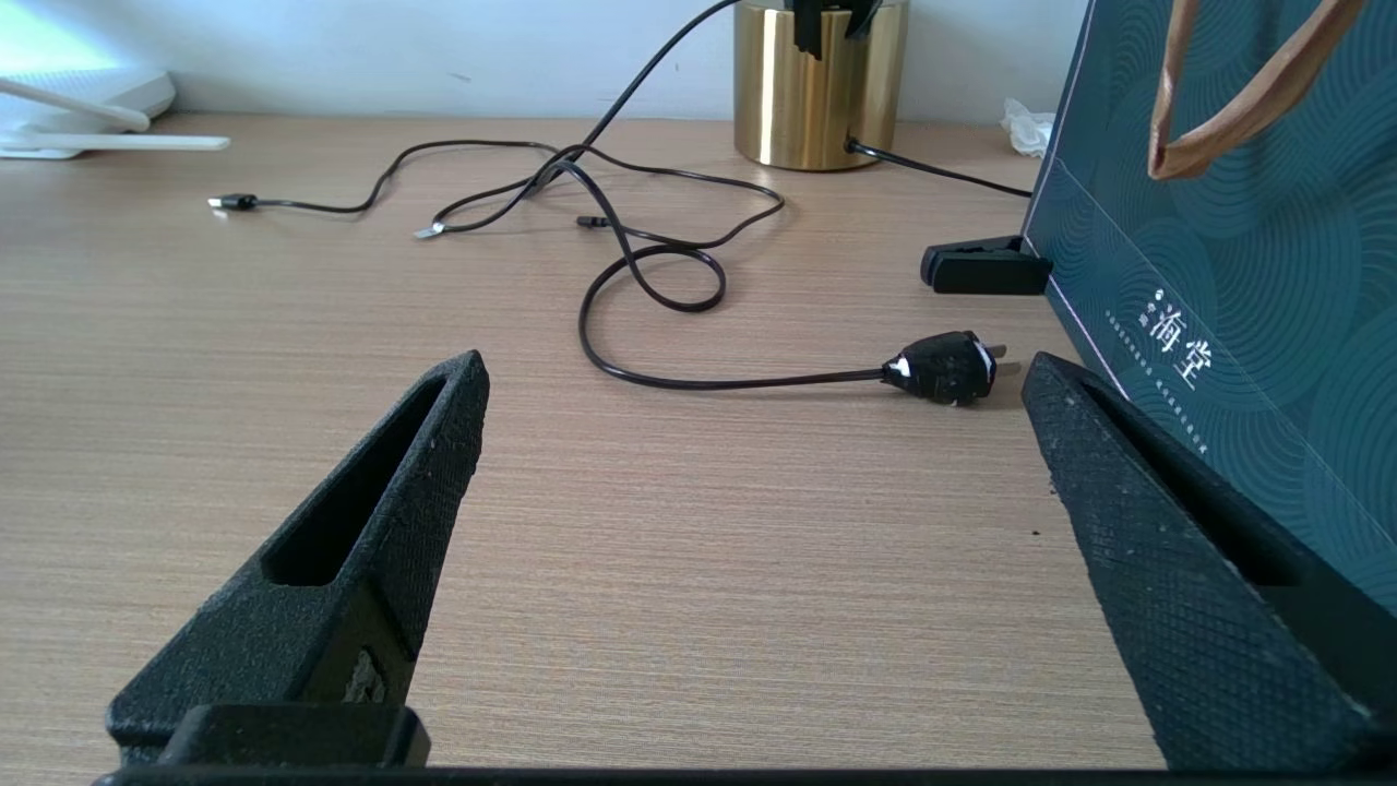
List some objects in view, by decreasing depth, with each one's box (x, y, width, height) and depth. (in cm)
- white router: [0, 68, 229, 91]; 51.7 cm
- gold metal cylinder: [733, 0, 176, 170]; 46.5 cm
- black plastic clip: [921, 236, 132, 59]; 36.0 cm
- black power plug: [881, 331, 136, 74]; 29.2 cm
- dark teal gift bag: [1024, 0, 373, 612]; 22.2 cm

